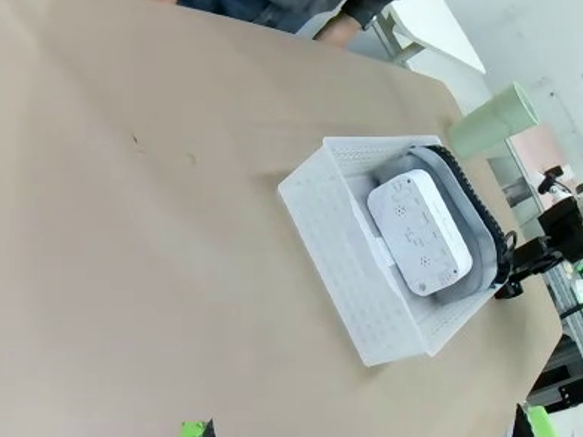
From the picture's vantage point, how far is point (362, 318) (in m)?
0.480

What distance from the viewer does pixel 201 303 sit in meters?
0.388

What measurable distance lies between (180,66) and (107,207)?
0.191 meters

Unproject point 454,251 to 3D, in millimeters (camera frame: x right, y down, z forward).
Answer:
(177, 35, 569)

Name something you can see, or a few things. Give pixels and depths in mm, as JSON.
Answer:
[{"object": "small white box", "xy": [421, 234], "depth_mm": 585}, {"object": "white perforated basket", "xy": [348, 271], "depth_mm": 480}]

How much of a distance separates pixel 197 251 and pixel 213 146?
114 millimetres

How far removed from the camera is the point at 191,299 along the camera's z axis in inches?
15.06

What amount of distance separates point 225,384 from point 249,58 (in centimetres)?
37.0

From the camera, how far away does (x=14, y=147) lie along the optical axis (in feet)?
1.083

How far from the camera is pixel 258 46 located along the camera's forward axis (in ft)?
2.022

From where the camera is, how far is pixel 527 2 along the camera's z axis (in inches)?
100.79

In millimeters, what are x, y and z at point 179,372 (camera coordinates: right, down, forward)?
(-76, 102, 346)

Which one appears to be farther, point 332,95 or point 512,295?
point 512,295

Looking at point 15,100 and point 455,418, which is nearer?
point 15,100

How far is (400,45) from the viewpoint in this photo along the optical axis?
4.369 feet

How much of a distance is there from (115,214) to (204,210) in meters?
0.084

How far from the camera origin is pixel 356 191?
0.617 meters
